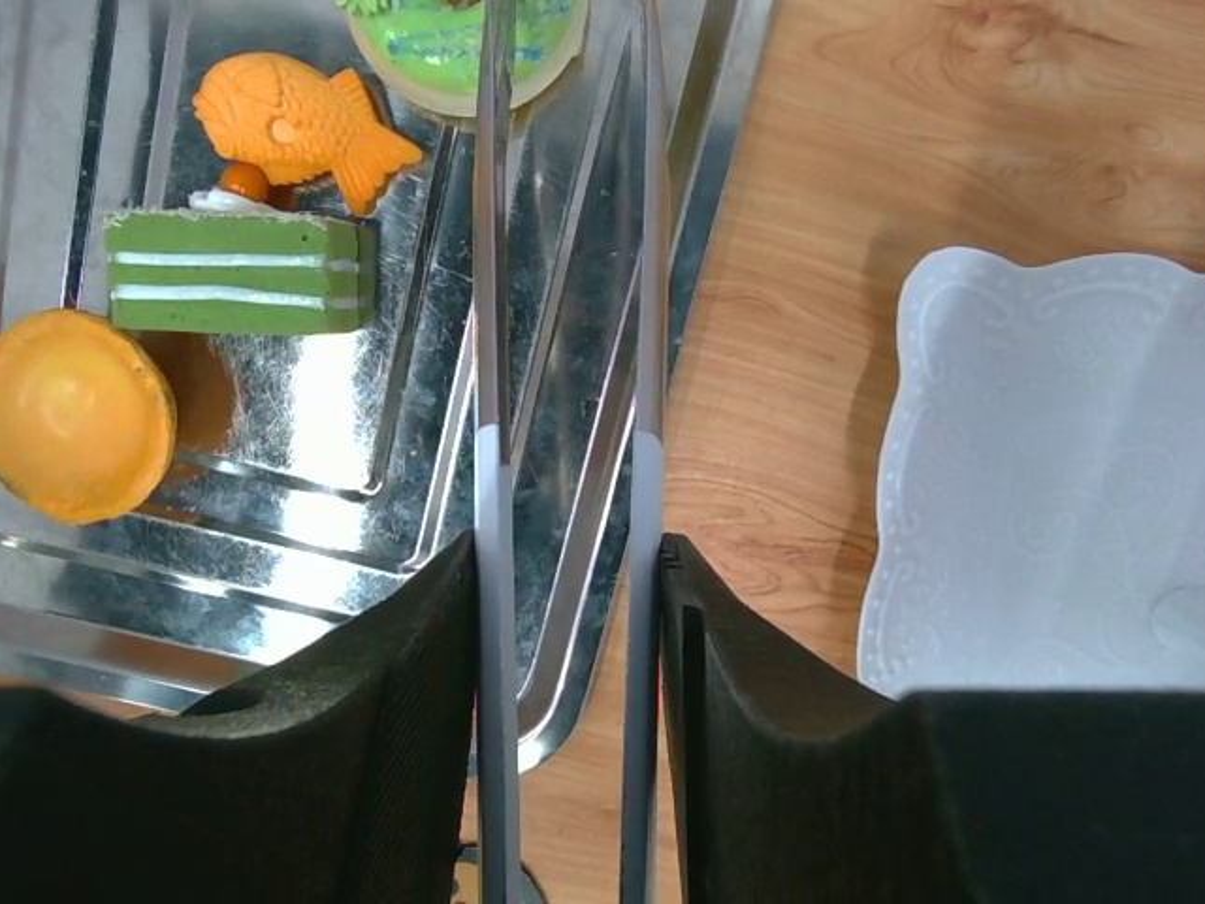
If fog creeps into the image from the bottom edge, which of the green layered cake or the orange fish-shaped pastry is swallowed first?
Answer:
the green layered cake
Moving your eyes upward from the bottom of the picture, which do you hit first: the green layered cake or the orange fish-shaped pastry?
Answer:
the green layered cake
